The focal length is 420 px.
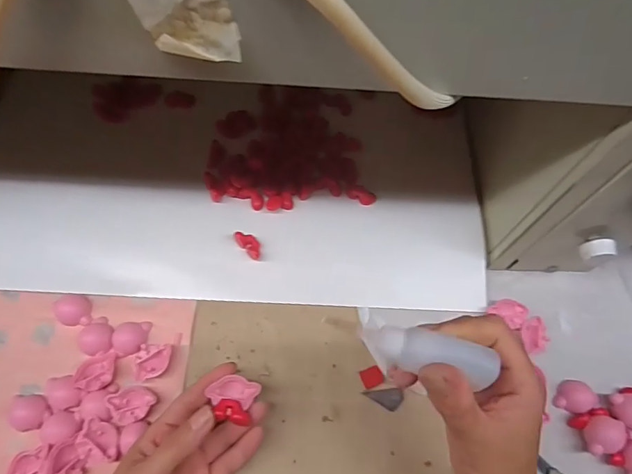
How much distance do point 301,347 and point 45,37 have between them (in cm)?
28.3

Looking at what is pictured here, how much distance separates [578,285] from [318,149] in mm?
300

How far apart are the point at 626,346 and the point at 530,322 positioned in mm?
96

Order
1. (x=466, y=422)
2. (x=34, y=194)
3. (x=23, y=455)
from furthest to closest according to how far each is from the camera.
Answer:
(x=34, y=194) > (x=23, y=455) > (x=466, y=422)

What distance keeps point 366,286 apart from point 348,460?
16.3 centimetres

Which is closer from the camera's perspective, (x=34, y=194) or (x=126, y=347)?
(x=126, y=347)

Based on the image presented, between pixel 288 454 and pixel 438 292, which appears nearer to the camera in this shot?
pixel 288 454

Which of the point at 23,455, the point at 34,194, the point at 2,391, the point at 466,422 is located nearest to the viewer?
the point at 466,422

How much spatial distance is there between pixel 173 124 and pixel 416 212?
0.906ft

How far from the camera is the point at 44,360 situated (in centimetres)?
35.6

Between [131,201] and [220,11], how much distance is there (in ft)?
0.969

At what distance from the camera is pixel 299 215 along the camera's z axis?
420 millimetres

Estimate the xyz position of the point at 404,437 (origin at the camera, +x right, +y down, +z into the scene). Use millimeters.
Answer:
(75, 169, 339)

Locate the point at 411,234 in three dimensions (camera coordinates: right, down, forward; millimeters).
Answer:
(97, -1, 425)

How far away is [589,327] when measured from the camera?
395 millimetres

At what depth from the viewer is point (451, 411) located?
0.681 feet

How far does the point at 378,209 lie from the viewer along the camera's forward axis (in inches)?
16.93

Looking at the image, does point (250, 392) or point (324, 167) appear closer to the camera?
point (250, 392)

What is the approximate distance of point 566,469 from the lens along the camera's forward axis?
13.38 inches

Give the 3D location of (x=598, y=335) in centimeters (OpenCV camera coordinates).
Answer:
(26.8, 9.5, 39.1)

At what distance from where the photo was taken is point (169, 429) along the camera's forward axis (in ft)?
0.970

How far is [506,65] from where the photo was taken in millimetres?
211

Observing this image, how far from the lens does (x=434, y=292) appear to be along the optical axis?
16.25 inches
